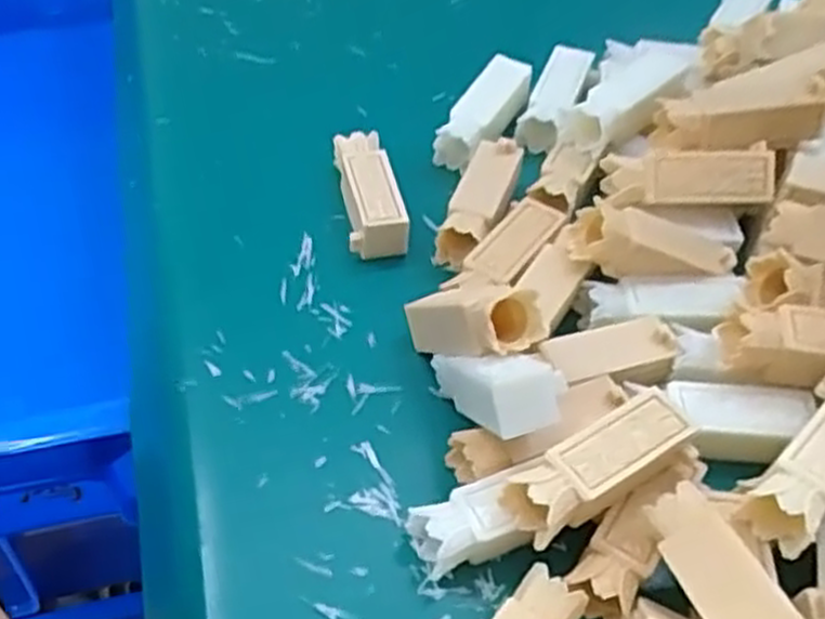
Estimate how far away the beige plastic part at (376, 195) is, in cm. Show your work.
Edges: (359, 131), (382, 258)
True span ≈ 5.6 cm
Span in the image = √((382 − 359)² + (258 − 131)²) = 129 px
Focal length ≈ 860 px
Distance = focal length × true span ÷ span in the image = 860 × 5.6 ÷ 129 = 37.3 cm
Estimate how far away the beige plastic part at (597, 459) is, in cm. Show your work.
Edges: (514, 519), (681, 413)
True span ≈ 6.1 cm
Span in the image = √((681 − 514)² + (519 − 413)²) = 198 px
Distance = focal length × true span ÷ span in the image = 860 × 6.1 ÷ 198 = 26.5 cm
